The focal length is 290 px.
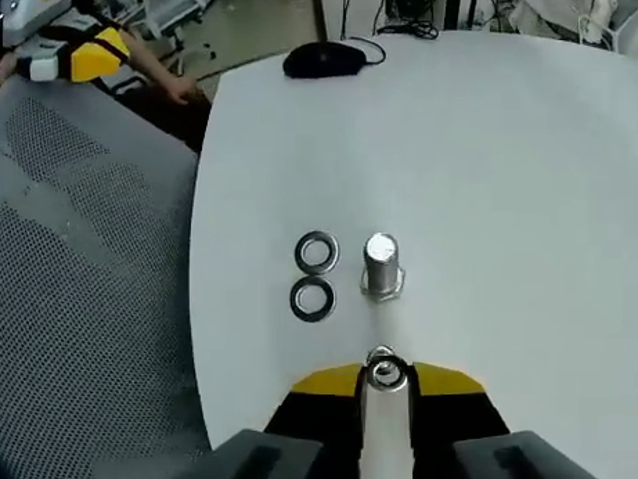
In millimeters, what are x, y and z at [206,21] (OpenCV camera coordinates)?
(-1762, -2983, 3060)

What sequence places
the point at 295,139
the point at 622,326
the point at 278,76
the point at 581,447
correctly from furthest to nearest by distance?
the point at 278,76, the point at 295,139, the point at 622,326, the point at 581,447

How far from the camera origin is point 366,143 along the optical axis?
0.909 ft

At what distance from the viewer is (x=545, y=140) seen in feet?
0.784

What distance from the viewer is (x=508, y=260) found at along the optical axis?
0.197 metres

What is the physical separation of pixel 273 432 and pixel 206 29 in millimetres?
4141

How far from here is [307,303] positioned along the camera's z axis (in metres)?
0.218

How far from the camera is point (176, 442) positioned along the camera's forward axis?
0.628 ft

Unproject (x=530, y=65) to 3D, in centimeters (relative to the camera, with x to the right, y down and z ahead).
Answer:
(30.9, -27.6, 30.4)

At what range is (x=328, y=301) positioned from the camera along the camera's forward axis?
0.704 feet

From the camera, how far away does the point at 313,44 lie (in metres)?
0.332

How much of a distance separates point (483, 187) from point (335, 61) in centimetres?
24.3

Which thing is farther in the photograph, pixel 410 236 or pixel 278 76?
pixel 278 76

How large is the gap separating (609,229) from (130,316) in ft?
1.510

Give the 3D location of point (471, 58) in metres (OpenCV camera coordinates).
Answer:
(0.206, -0.267, 0.324)

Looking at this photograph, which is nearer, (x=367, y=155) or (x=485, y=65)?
(x=367, y=155)

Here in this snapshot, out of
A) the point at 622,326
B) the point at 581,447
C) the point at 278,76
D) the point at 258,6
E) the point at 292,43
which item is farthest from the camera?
the point at 258,6

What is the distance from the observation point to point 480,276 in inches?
7.78

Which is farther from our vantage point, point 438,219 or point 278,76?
point 278,76

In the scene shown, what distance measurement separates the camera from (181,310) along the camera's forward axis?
0.857ft

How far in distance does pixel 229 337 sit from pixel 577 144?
0.416 metres

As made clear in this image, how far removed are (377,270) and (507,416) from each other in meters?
0.145

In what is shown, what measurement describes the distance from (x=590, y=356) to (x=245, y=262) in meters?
0.302
